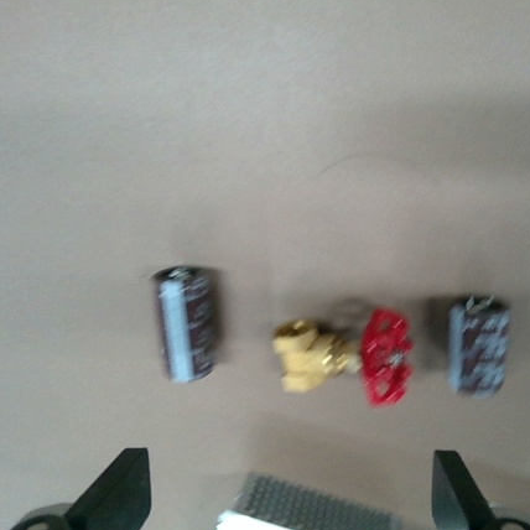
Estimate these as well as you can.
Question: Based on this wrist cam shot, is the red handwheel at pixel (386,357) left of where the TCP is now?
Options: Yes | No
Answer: No

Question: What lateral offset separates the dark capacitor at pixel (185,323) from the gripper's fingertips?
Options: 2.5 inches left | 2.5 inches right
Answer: 2.5 inches left

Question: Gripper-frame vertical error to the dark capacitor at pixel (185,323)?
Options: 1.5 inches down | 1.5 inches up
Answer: 1.5 inches up

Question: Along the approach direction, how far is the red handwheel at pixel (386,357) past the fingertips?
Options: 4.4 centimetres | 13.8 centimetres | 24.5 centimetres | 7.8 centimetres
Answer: 7.8 centimetres

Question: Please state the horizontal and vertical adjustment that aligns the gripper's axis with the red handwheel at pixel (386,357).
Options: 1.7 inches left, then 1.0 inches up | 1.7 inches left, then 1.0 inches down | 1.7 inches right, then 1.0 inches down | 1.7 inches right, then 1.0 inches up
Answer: 1.7 inches right, then 1.0 inches up

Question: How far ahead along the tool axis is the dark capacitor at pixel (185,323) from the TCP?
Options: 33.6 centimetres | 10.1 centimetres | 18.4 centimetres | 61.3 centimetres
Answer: 10.1 centimetres

